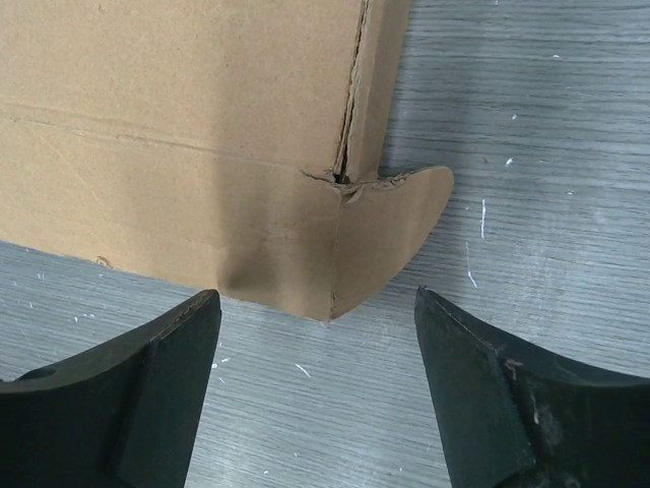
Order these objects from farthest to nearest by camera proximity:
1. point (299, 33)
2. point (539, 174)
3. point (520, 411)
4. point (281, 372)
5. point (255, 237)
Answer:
point (281, 372)
point (539, 174)
point (255, 237)
point (299, 33)
point (520, 411)

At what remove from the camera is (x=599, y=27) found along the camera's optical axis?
5.72 inches

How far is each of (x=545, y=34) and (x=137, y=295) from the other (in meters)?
0.229

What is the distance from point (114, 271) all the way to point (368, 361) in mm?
149

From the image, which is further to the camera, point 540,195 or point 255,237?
point 540,195

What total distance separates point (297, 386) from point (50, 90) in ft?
0.549

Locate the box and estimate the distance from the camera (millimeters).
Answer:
(183, 102), 128 millimeters

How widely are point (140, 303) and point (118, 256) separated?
0.074 meters

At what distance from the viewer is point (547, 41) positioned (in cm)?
15.0

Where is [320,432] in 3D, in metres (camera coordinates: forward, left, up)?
(0.210, 0.000, -0.097)

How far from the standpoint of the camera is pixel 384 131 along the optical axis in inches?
6.45

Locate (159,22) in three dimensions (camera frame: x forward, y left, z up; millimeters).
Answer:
(125, 50, 71)

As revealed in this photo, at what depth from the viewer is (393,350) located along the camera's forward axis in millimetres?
191

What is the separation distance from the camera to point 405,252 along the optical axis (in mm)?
146

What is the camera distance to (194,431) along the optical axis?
121mm

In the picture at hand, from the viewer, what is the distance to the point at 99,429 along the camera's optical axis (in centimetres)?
7.0

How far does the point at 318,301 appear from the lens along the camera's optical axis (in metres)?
0.139

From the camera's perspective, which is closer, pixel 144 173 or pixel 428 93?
pixel 144 173
